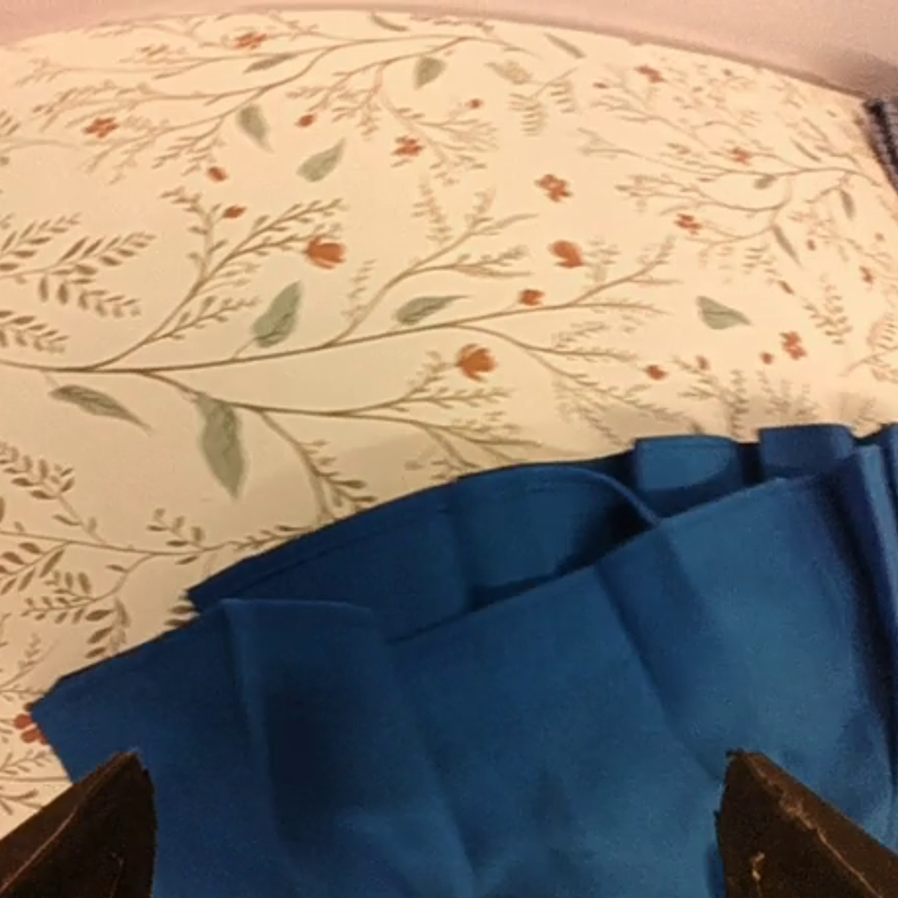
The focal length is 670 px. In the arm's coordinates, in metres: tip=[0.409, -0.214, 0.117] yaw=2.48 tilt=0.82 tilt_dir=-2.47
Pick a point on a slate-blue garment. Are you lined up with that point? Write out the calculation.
Slate-blue garment: at (448, 716)
Going straight down, the gripper lands at: (350, 744)
Gap right in the image ≈ 0.023 m
Gap up in the image ≈ 0.011 m
Image right, in the arm's axes = (cos(yaw), sin(yaw)) = (cos(2.48), sin(2.48)) = (-0.789, 0.614)
Image up, in the arm's axes = (-sin(yaw), cos(yaw)) = (-0.614, -0.789)
Move = gap right × image right + gap up × image up = 0.023 × (-0.789, 0.614) + 0.011 × (-0.614, -0.789) = (-0.025, 0.005) m
New position = tip + move = (0.409, -0.214) + (-0.025, 0.005) = (0.384, -0.209) m
Length of the move = √((-0.025)² + 0.005²) = 0.025 m
Lined up (within 0.02 m)? 0.025 ≥ 0.02, so no
